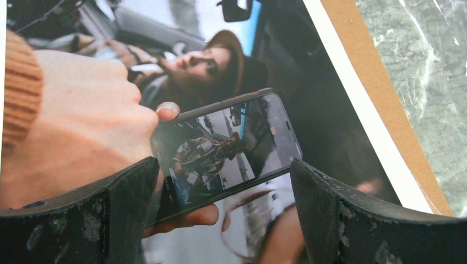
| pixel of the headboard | can't see any headboard |
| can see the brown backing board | YES |
